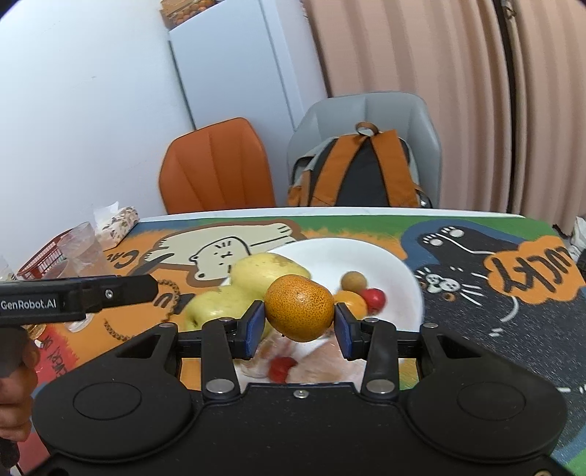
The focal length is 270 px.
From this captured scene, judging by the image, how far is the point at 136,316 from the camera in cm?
33.5

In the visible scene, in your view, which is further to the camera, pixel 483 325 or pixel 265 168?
pixel 265 168

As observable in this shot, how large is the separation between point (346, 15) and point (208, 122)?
0.903m

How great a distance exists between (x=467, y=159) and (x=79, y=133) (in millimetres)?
1764

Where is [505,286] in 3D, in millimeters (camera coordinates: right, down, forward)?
(228, 50, 239)

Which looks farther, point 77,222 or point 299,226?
point 77,222

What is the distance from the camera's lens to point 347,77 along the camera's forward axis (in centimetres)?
123.4

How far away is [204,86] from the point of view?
1.017 meters

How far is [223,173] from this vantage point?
1.087m

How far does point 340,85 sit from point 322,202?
951mm

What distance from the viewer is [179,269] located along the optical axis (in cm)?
41.7

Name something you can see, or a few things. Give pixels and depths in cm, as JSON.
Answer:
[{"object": "white plate", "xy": [385, 264], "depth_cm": 27.0}, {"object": "tabletop", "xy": [476, 330], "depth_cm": 21.0}, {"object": "orange", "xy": [299, 311], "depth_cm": 12.9}]

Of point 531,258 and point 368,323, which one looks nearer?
point 368,323

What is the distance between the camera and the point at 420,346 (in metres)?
0.085

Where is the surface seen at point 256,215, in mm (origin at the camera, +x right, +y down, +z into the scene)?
(-85, -51, 522)

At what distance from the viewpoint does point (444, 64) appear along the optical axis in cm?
99.3

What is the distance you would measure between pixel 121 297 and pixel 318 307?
11.2 centimetres

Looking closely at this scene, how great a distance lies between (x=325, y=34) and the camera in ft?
3.664
